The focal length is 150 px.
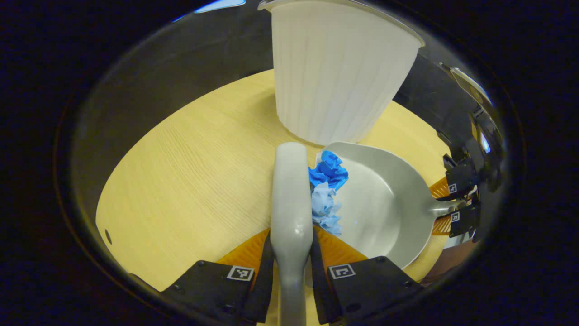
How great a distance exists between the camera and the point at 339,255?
8.4cm

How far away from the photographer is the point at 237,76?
40.6 centimetres

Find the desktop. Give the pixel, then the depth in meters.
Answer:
(181, 171), 0.216 meters

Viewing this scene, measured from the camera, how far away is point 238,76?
1.337 feet

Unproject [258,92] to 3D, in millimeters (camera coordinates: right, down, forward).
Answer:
(-91, -243, 374)

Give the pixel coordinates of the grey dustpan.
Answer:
(384, 203)

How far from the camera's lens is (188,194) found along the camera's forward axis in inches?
7.69

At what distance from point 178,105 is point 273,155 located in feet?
1.198

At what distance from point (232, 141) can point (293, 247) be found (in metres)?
0.235

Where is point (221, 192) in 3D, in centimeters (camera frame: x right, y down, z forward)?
(-10.7, 5.1, 20.5)

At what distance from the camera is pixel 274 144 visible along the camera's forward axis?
0.264 m

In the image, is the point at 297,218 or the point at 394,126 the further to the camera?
the point at 394,126

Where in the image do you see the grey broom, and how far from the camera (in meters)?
(291, 199), 0.126 meters

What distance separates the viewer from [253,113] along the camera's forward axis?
314mm

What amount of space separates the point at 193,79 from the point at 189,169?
1.059 feet

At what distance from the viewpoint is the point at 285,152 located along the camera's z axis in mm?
152

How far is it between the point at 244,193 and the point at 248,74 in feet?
1.649

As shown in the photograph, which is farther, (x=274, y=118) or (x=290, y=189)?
(x=274, y=118)

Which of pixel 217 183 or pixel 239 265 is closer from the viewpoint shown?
pixel 239 265

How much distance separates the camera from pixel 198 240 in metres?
0.156

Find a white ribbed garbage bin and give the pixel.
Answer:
[337,72]
